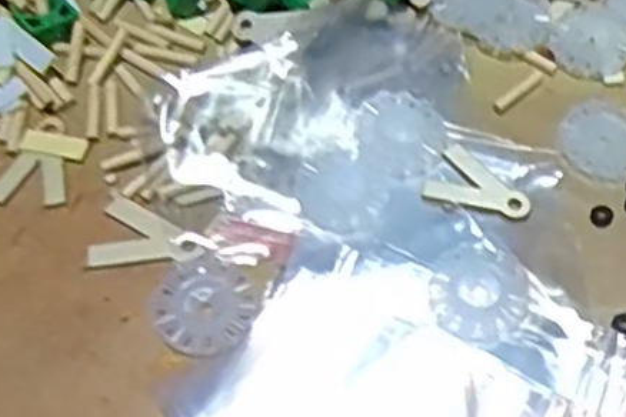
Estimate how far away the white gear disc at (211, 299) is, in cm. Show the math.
Opposite edges: (203, 252), (203, 359)
Real span: about 4.2 cm
Apparent span = 359 - 252 = 107 px
Focal length: about 920 px
Distance from the camera = focal length * real span / apparent span = 920 * 4.2 / 107 = 36.1 cm
